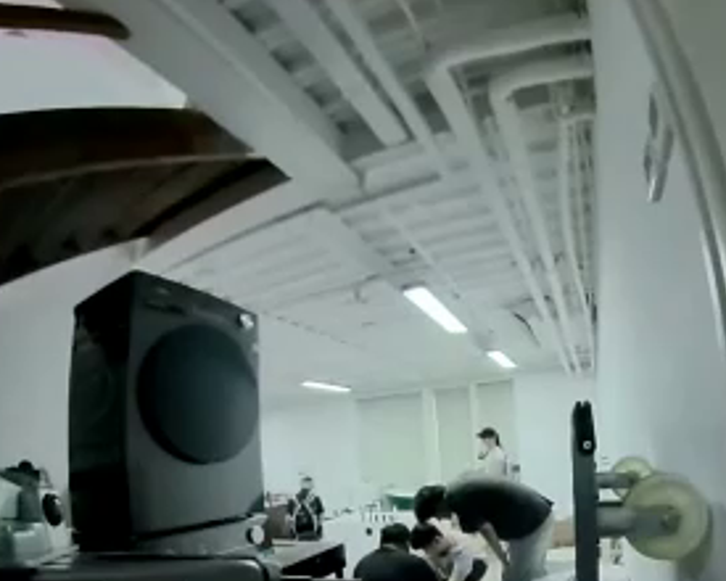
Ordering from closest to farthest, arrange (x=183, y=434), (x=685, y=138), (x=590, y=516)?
1. (x=685, y=138)
2. (x=590, y=516)
3. (x=183, y=434)

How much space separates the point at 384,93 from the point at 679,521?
1.594 m

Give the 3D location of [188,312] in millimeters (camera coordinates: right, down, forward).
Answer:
(-619, 58, 1483)

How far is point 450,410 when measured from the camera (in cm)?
477.4

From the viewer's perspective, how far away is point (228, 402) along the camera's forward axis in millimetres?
1469

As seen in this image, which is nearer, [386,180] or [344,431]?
[386,180]

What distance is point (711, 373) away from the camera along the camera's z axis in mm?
337

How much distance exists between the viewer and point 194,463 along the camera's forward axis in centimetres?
130.1

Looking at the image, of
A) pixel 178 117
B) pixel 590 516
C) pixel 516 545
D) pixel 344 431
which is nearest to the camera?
pixel 590 516

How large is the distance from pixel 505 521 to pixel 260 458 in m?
1.265

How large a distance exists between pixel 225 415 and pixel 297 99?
4.085 ft

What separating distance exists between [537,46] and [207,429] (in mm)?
1598

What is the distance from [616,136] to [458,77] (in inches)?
24.71

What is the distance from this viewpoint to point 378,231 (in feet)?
9.283

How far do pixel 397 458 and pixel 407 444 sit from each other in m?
0.223

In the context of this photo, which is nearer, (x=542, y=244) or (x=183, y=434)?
(x=183, y=434)

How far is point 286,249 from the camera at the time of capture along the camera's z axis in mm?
2974

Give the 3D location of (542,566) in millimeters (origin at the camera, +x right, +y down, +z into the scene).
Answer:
(941, 1537, 1712)

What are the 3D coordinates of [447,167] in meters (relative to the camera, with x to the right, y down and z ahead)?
(0.337, -0.537, 1.749)

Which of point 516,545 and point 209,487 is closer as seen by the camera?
point 209,487

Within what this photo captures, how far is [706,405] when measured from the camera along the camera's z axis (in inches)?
14.14

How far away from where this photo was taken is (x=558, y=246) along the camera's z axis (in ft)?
7.712

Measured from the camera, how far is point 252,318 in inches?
68.67
